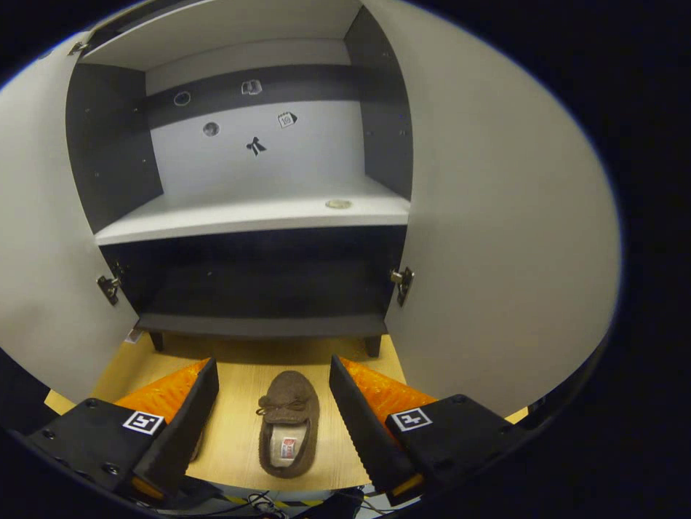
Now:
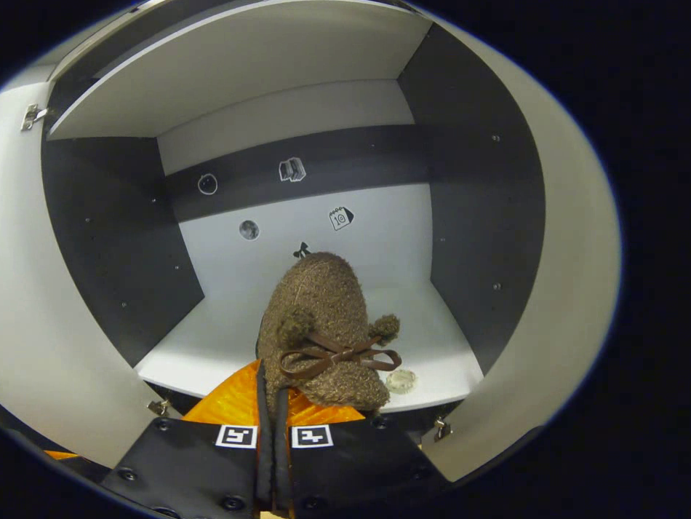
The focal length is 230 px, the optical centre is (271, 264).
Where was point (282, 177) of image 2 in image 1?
[243, 92]
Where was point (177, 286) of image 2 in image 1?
[142, 178]
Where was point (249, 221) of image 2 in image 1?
[212, 123]
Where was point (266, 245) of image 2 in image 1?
[224, 140]
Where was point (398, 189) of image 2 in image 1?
[334, 103]
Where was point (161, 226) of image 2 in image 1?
[137, 129]
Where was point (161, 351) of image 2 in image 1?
[120, 222]
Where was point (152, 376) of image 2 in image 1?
[108, 235]
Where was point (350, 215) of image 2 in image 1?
[295, 118]
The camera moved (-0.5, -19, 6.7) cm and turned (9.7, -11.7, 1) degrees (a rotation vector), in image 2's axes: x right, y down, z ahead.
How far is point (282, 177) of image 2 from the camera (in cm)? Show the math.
In image 1: (243, 92)
Lens distortion: too large to triangulate
Depth ≈ 38.0 cm
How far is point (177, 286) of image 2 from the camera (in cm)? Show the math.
In image 1: (142, 178)
Lens distortion: too large to triangulate
Depth ≈ 45.2 cm
